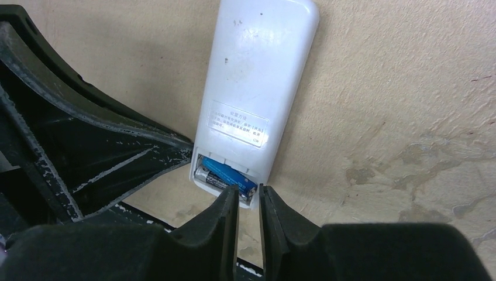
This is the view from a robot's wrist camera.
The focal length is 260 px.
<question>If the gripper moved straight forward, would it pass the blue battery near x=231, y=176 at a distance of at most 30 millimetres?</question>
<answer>yep</answer>
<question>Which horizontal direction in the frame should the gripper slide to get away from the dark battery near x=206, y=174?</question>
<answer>right</answer>
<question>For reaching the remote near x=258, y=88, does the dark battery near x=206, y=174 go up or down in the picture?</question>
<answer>up</answer>
